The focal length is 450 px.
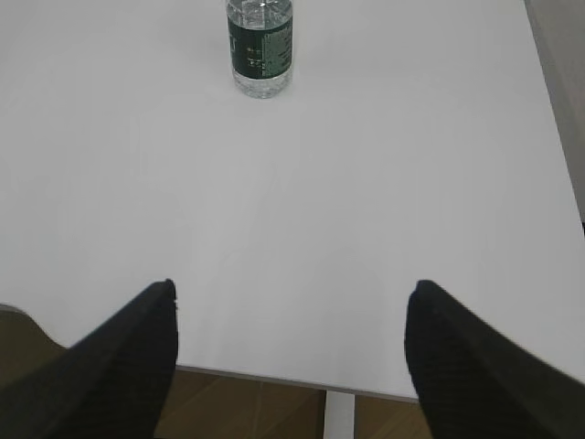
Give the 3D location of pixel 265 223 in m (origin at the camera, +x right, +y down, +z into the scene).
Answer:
(-0.024, 0.017, 0.376)

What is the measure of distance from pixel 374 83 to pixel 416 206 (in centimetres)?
15.2

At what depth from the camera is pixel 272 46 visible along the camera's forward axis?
1.325ft

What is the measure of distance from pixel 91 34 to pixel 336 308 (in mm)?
390

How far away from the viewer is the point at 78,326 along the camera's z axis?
1.063 feet

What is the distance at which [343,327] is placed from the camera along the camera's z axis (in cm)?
33.1

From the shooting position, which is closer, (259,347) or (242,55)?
(259,347)

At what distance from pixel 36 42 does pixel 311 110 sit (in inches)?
11.78

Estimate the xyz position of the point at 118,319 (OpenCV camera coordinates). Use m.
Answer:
(-0.037, 0.024, 0.094)

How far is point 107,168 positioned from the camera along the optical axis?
39.7 centimetres

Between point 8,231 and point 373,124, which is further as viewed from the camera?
point 373,124

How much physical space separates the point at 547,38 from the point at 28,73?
2.423ft

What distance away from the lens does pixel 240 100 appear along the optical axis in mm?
450

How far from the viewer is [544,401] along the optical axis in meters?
0.068

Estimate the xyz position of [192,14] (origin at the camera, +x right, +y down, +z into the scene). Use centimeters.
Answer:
(-11.6, -21.5, 51.4)

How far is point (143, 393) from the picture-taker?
0.308 feet

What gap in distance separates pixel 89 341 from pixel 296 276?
271 mm

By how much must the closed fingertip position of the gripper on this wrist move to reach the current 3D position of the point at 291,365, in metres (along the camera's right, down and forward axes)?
(-0.001, 0.088, 0.195)

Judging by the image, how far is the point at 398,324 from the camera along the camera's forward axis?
0.335 m

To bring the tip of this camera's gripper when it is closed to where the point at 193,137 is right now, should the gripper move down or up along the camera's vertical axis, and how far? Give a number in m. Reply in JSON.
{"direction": "up", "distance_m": 0.087}

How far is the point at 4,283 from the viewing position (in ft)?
1.107

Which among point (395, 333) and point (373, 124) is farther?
point (373, 124)

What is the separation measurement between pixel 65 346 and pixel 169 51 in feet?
1.013

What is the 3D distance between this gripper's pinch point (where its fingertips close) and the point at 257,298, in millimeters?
226

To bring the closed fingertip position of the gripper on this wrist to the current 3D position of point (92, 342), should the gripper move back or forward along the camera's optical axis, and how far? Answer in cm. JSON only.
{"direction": "back", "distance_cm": 3.6}
